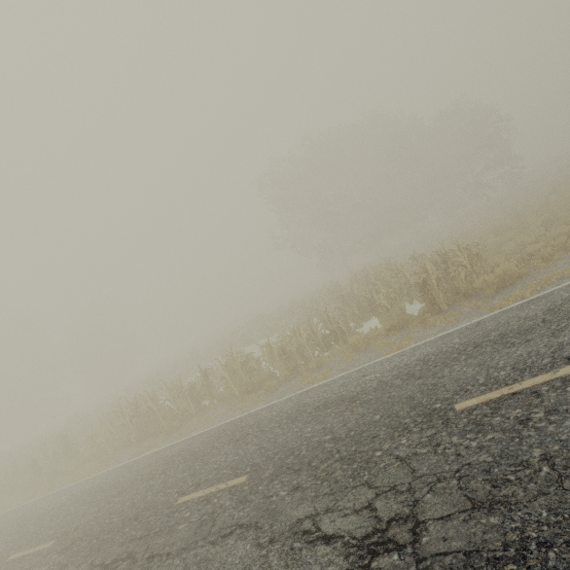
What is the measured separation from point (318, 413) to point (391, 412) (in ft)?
6.53

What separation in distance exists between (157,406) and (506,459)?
13.4 m

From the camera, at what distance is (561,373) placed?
4511 mm

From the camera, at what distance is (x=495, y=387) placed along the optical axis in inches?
194

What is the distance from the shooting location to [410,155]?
111ft

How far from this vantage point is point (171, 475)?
26.2 ft

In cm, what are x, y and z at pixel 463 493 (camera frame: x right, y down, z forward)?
(205, 239, 351)

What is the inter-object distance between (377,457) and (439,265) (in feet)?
29.3

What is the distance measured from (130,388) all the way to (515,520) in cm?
2936

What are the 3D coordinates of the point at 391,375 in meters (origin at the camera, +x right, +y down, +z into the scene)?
(2.49, 2.13, 7.22)

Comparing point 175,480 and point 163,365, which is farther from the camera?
point 163,365

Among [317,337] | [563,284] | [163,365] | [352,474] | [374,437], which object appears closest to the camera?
[352,474]

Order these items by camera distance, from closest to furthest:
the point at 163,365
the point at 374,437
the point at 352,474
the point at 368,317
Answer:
the point at 352,474 < the point at 374,437 < the point at 368,317 < the point at 163,365

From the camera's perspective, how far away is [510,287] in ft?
31.0

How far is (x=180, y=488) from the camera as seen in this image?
6994mm

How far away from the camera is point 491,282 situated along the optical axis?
9941 mm

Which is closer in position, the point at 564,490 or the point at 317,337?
the point at 564,490

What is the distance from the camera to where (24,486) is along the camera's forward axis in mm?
15739

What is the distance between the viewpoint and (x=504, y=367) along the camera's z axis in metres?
5.34

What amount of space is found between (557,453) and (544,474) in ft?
1.07

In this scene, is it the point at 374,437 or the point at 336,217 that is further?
the point at 336,217

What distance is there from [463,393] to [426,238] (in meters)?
30.7
